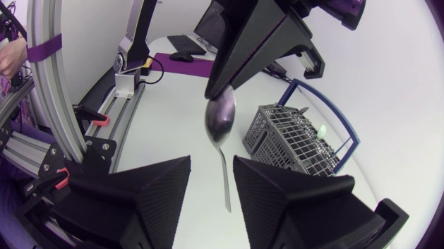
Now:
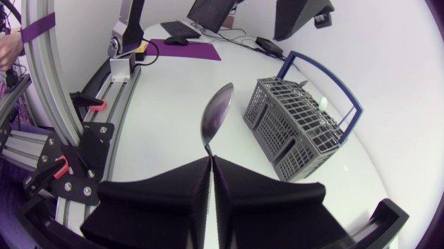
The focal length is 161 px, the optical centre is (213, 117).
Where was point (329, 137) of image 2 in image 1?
[324, 166]
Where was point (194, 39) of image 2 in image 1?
[199, 56]
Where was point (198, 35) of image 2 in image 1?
[204, 52]
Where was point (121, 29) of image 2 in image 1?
[127, 46]
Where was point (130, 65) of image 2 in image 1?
[135, 81]
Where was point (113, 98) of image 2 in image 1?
[116, 114]
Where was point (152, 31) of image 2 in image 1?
[158, 44]
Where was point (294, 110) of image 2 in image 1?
[292, 139]
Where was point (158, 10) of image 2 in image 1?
[165, 22]
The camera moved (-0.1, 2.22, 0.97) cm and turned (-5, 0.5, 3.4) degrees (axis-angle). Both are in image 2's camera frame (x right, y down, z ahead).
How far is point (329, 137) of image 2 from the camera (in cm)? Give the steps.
In image 1: (324, 166)
Lens distortion: too large to triangulate
Estimated depth ≈ 24.0 cm
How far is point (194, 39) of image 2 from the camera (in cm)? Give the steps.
In image 1: (199, 56)
Lens distortion: too large to triangulate
Estimated depth ≈ 87.1 cm
